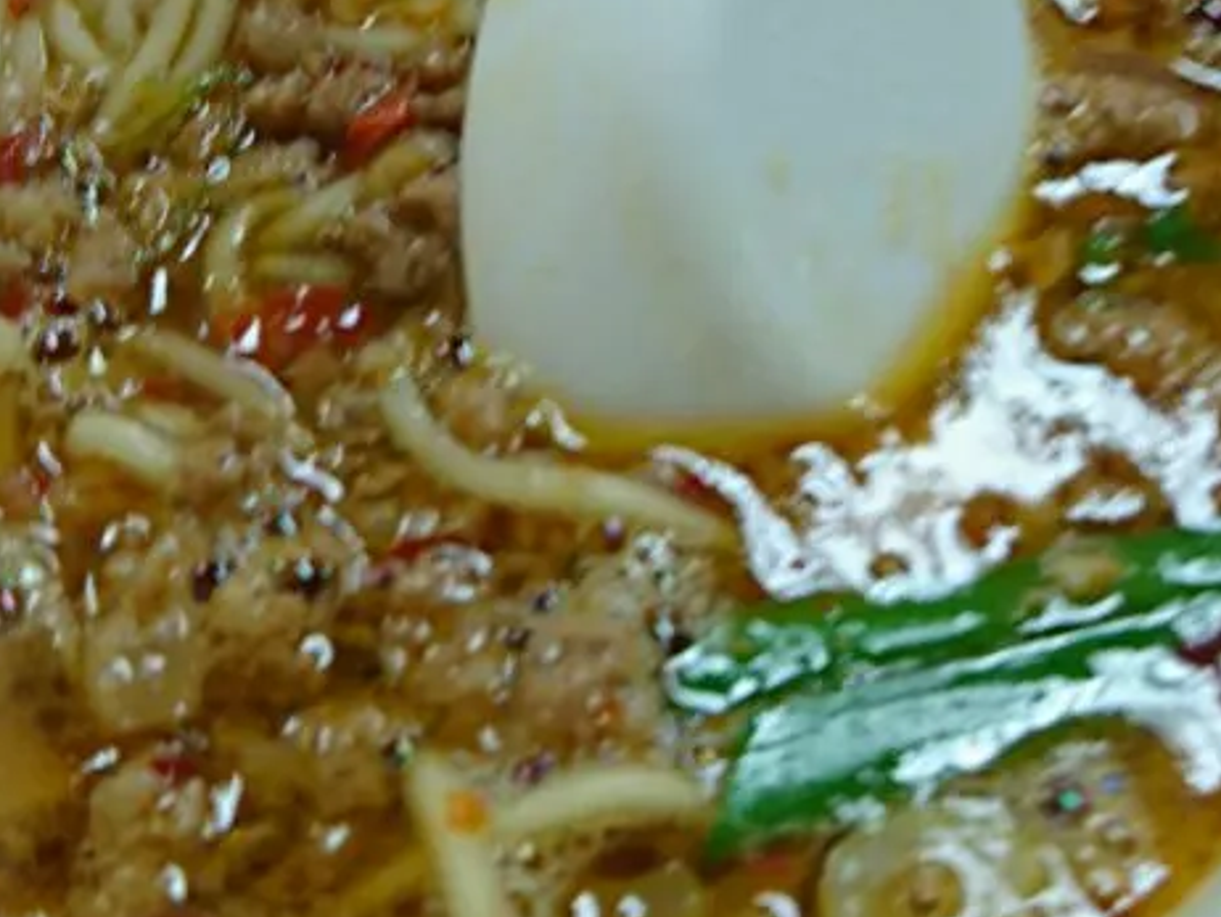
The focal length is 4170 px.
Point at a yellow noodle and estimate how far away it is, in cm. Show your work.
Position in the image: (537, 474)
Edges: (384, 421), (722, 537)
Size in the image = sqrt((722 - 384)^2 + (537 - 421)^2) = 357 px
Actual size: about 2.9 cm
Distance from the camera = focal length * actual size / size in the image = 4170 * 2.9 / 357 = 33.9 cm
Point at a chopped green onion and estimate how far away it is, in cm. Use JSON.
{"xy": [947, 672], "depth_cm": 32.2}
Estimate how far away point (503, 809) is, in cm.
31.4
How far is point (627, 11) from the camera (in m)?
0.339
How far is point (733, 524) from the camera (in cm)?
33.5
